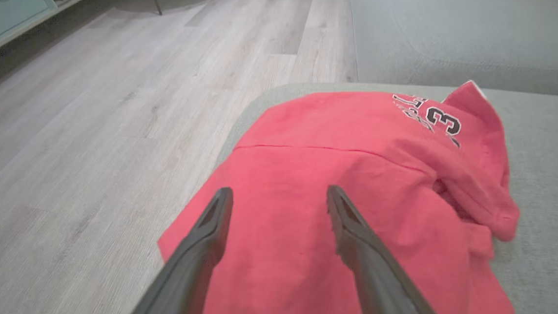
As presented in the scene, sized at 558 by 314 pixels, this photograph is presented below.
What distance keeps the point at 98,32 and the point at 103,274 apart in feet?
5.070

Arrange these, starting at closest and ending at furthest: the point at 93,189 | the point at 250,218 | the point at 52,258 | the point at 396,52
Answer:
1. the point at 250,218
2. the point at 396,52
3. the point at 52,258
4. the point at 93,189

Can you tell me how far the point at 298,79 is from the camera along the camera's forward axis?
972mm

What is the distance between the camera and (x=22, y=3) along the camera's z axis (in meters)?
1.159

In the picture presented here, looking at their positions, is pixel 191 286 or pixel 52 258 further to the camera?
pixel 52 258

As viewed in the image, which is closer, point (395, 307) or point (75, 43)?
point (395, 307)

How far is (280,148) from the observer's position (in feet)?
0.438

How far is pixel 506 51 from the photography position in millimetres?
404

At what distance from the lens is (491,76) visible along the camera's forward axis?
0.409 meters

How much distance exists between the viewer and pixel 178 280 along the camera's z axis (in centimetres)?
6.2

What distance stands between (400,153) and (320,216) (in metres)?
0.059

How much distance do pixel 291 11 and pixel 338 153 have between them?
1.554 metres

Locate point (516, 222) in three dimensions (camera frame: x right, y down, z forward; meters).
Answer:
(0.157, 0.043, 0.153)

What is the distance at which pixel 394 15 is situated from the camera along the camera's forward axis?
542 mm

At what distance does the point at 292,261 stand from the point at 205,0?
78.97 inches

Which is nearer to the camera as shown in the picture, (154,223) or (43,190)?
(154,223)

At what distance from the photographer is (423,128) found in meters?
0.163

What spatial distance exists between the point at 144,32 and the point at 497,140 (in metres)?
1.701

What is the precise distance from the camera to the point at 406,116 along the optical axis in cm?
16.8

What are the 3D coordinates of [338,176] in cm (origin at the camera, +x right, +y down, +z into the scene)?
(2.8, 1.0, 11.8)

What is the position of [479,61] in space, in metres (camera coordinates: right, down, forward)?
(0.350, -0.167, 0.407)

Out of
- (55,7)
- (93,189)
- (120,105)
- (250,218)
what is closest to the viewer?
(250,218)

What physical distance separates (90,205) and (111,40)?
1139 millimetres
